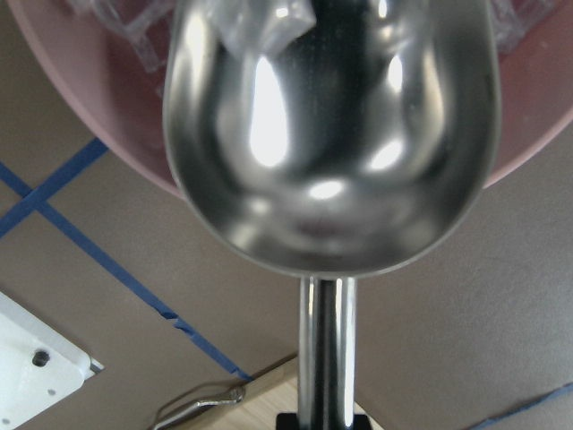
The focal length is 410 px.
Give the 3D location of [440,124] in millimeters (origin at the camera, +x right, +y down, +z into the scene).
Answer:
(47, -27, 128)

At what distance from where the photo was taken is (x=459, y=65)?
129 millimetres

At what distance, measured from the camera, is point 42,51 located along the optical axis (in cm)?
13.2

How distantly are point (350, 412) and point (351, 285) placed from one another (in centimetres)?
3.5

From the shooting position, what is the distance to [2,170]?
0.250 m

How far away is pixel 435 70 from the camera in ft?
0.423

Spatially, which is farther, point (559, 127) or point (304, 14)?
point (559, 127)

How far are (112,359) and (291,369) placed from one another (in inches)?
5.64

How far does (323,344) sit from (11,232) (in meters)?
0.251

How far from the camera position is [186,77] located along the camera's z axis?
0.128 metres

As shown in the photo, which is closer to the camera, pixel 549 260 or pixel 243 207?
pixel 243 207

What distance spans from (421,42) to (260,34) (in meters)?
0.050

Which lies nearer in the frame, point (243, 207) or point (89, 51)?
point (243, 207)

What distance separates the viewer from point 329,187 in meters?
0.124

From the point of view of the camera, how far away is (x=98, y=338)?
0.319m

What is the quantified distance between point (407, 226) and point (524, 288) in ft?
0.773

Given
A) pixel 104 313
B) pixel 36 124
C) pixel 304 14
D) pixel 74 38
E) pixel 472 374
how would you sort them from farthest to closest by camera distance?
pixel 472 374 → pixel 104 313 → pixel 36 124 → pixel 74 38 → pixel 304 14

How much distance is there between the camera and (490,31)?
0.129m

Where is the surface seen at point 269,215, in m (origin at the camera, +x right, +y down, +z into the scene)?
(-0.006, 0.001, 0.124)

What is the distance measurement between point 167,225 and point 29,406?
0.209 m

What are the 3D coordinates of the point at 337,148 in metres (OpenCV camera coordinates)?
(0.015, -0.020, 0.125)

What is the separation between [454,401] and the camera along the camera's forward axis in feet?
1.209

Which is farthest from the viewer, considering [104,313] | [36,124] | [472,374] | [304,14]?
[472,374]
